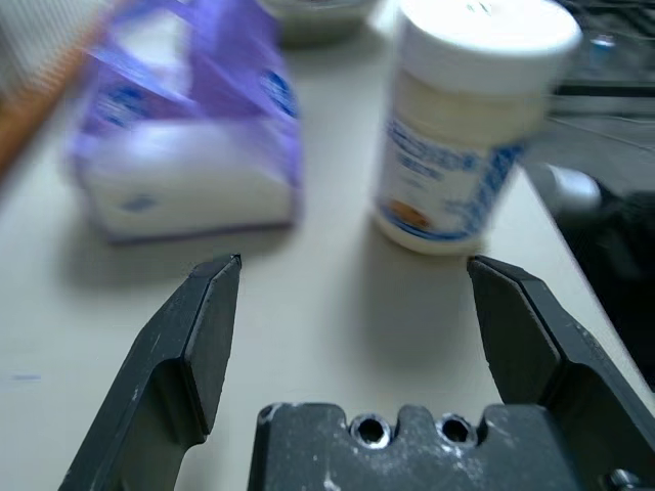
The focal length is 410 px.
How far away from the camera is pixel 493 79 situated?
0.128 metres

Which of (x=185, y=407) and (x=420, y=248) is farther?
(x=420, y=248)

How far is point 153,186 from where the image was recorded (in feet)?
0.544

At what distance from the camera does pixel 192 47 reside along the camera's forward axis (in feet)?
0.522

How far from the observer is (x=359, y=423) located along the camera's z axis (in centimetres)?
6.2

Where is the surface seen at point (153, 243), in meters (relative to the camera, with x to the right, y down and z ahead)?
(-0.084, -0.001, 0.195)

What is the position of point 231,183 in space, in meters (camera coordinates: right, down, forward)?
(-0.041, -0.027, 0.174)

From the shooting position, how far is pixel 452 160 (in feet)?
0.489

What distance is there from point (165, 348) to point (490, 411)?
0.054 metres

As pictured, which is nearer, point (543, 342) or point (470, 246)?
point (543, 342)

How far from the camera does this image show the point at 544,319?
76 millimetres

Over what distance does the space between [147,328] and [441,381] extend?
116 millimetres

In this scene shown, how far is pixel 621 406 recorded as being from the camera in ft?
0.203

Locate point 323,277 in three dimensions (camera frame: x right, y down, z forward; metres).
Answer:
(-0.002, 0.014, 0.186)

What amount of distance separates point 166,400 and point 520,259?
177 mm

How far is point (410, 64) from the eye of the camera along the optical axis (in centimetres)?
13.8

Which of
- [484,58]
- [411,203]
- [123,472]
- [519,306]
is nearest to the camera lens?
[123,472]

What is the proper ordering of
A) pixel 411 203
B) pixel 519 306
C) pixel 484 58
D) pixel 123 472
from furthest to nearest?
pixel 411 203 > pixel 484 58 > pixel 519 306 > pixel 123 472

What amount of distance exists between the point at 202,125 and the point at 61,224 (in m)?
0.098

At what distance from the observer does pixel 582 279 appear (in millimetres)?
191

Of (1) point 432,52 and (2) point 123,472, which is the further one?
(1) point 432,52

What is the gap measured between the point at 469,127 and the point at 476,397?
0.098 m

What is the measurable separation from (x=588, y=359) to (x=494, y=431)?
23 millimetres
